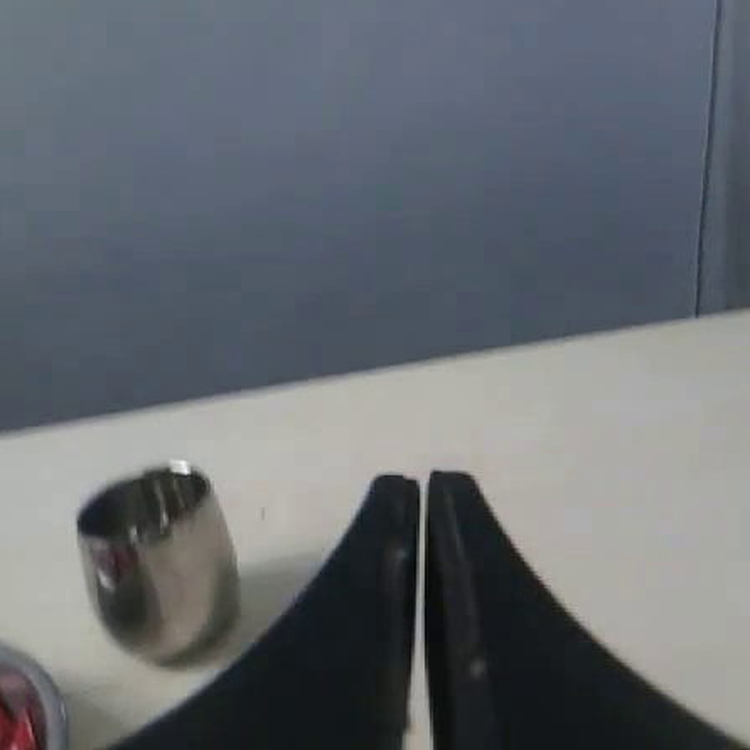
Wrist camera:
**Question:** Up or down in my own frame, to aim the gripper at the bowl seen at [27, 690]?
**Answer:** down

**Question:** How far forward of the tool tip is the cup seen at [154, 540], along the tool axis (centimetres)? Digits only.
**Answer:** 23.5

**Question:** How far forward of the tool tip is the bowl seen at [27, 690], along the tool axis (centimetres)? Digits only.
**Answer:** 19.6

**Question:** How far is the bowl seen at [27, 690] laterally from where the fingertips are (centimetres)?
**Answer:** 17.8 left

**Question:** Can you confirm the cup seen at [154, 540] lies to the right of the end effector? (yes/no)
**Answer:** no

